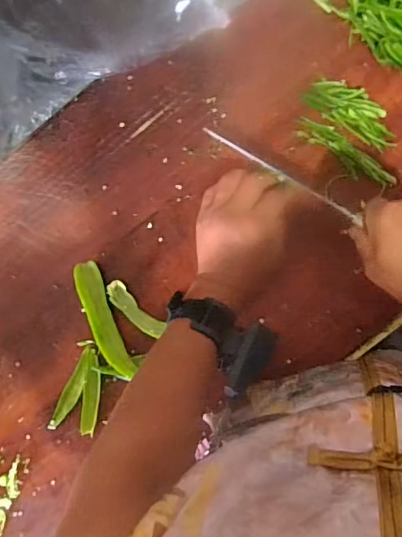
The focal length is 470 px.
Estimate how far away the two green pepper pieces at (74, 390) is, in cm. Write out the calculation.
Endpoints: (89, 341), (54, 430)
Actual size ≈ 10.1 cm
Size in the image = √((89 - 54)² + (430 - 341)²) = 96 px
Depth = focal length × actual size / size in the image = 470 × 10.1 / 96 = 49.4 cm
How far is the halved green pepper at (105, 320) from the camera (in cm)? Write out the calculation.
Endpoints: (79, 263), (128, 380)
Actual size ≈ 13.3 cm
Size in the image = √((128 - 79)² + (380 - 263)²) = 127 px
Depth = focal length × actual size / size in the image = 470 × 13.3 / 127 = 49.2 cm
